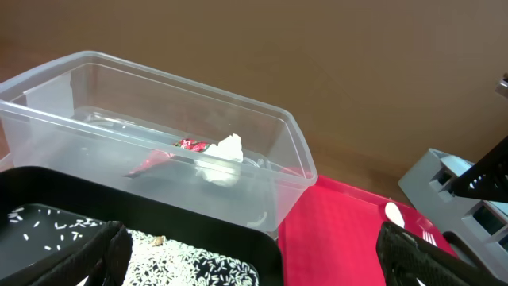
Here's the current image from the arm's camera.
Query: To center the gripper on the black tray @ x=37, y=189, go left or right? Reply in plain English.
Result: From the hand's current position, the black tray @ x=37, y=189 is to the left.
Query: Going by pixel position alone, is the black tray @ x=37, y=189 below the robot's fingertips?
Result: No.
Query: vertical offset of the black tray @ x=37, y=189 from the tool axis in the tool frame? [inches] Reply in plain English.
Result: For the arm to point straight at the black tray @ x=37, y=189, its up/down shift in the end effector's frame is 3.0 in down.
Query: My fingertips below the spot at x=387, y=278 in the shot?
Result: No.
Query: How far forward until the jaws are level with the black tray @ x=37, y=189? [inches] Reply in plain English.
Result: In the pointing direction, the distance still to close between the jaws and the black tray @ x=37, y=189 is 5.2 in.
